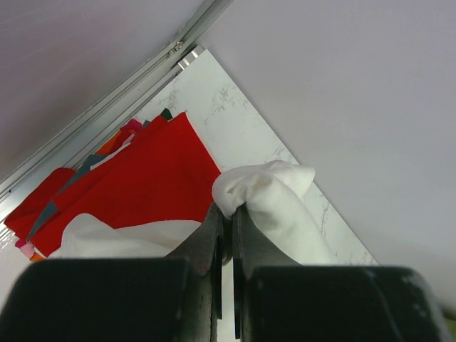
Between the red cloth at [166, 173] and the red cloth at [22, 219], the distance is 7 inches.
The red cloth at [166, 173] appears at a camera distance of 13 inches.
